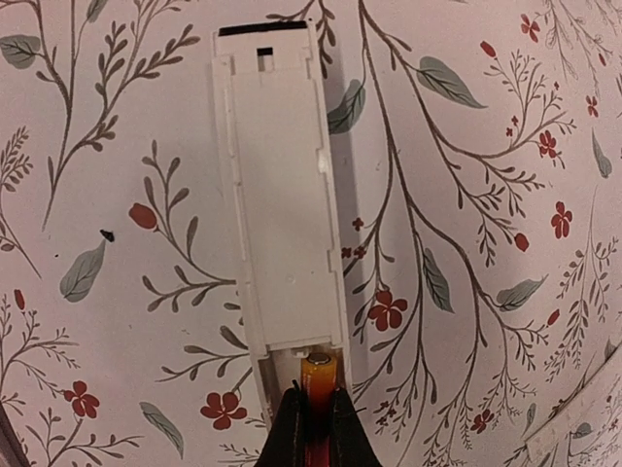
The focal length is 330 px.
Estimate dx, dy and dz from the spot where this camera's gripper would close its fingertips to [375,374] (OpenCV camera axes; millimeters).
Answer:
(23, 3, 25)

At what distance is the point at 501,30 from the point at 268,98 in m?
0.114

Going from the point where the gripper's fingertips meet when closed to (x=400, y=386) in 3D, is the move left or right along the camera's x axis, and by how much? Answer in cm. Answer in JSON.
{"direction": "right", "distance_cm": 3.4}

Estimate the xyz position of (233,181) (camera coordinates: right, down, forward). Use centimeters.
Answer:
(-2.0, -1.2, 8.1)

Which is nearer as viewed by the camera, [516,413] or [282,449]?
[282,449]

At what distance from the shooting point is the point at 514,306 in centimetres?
12.5

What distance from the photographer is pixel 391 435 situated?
12.4 centimetres

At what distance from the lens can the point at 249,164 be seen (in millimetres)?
81

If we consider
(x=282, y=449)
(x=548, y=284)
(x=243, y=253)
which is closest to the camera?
(x=282, y=449)

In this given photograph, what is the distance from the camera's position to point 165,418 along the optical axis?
10.9 centimetres

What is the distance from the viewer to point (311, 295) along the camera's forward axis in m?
0.087

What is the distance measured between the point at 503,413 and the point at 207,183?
17.4 centimetres

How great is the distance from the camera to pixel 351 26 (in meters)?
0.103

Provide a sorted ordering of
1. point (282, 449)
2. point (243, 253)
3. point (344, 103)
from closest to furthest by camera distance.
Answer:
point (282, 449) → point (243, 253) → point (344, 103)

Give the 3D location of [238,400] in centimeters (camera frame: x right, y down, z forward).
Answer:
(-2.8, 6.4, 11.2)

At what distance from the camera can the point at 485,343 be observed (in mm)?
125

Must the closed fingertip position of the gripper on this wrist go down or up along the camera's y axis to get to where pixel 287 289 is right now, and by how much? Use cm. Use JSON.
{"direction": "up", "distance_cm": 3.7}

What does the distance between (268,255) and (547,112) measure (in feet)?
0.450

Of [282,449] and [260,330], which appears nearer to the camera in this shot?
[282,449]

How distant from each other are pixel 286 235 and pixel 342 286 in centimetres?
2.1

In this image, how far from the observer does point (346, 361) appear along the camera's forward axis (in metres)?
0.092

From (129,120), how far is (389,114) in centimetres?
8.9

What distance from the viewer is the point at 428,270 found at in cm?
11.7

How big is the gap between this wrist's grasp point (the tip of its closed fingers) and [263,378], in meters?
0.018

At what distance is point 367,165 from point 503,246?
2.65 inches

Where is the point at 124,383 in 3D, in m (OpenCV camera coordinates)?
(-0.073, 0.059, 0.105)

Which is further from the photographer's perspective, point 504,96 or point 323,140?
point 504,96
